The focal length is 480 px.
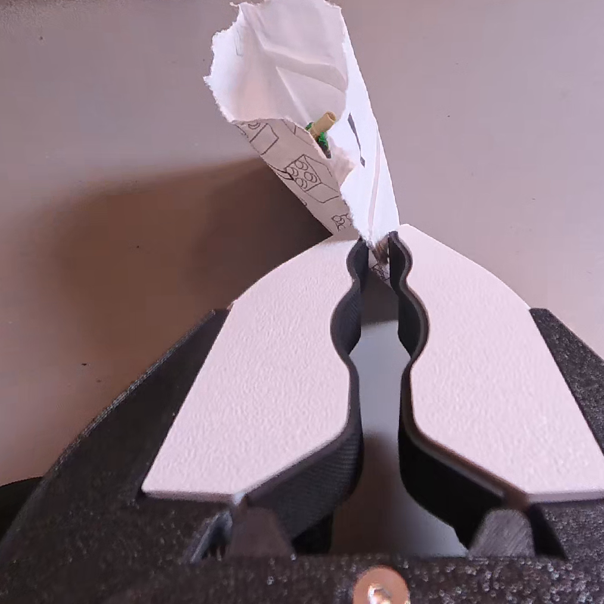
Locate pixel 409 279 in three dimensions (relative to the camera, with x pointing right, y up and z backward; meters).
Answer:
(0.024, 0.006, -0.101)

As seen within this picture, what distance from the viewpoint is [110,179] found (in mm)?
222

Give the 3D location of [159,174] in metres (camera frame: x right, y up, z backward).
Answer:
(-0.059, 0.058, -0.219)

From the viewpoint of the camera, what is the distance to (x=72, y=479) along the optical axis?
73 millimetres

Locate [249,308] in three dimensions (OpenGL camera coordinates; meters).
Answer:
(-0.009, 0.000, -0.099)

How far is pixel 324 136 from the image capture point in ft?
0.380

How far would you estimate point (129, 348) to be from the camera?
0.618 ft

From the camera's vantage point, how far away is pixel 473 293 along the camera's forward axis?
0.313 ft

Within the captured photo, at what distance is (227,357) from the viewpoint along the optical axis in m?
0.089

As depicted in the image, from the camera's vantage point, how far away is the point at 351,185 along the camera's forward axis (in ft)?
0.369

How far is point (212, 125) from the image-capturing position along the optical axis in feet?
0.736

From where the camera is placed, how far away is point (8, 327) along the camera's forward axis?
0.664ft
